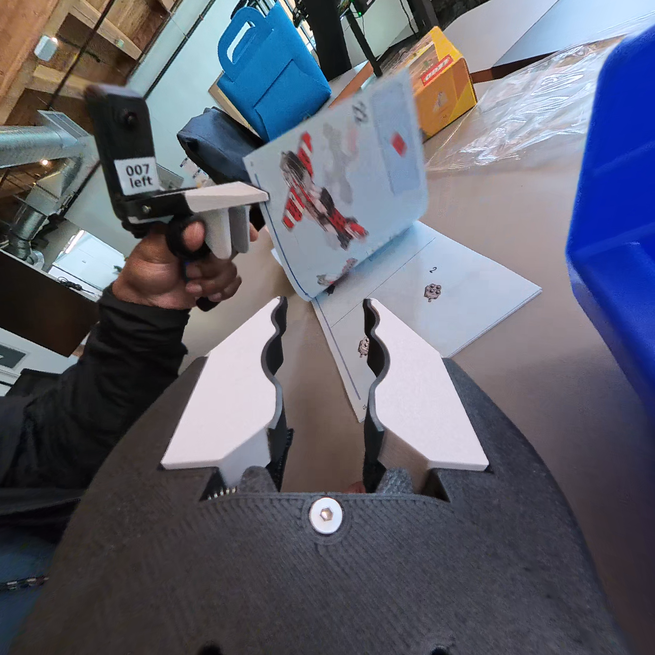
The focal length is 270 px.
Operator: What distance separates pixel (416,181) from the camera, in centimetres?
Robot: Approx. 20.6 cm
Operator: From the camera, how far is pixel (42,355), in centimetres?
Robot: Approx. 432.5 cm
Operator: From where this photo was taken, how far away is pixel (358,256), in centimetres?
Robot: Approx. 24.0 cm
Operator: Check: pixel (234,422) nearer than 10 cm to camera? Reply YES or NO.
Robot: YES
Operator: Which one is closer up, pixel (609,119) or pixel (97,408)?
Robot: Pixel (609,119)
